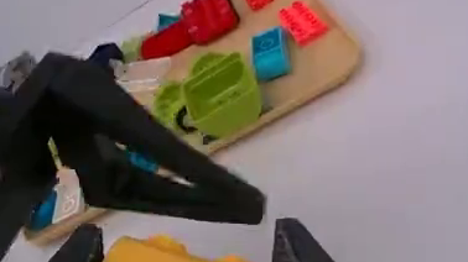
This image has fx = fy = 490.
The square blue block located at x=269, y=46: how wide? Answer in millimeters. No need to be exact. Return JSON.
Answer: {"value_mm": 33}
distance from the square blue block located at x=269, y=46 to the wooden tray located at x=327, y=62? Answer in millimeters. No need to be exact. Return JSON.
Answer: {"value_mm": 59}
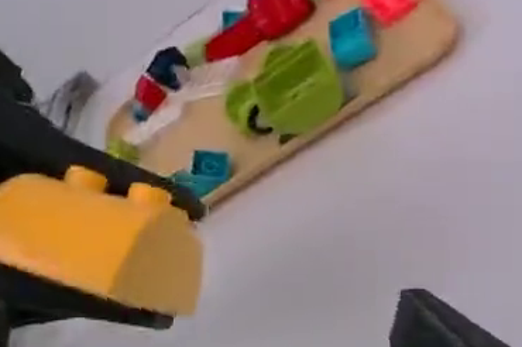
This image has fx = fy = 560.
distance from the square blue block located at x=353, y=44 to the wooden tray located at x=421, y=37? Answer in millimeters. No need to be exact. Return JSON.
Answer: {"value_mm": 52}
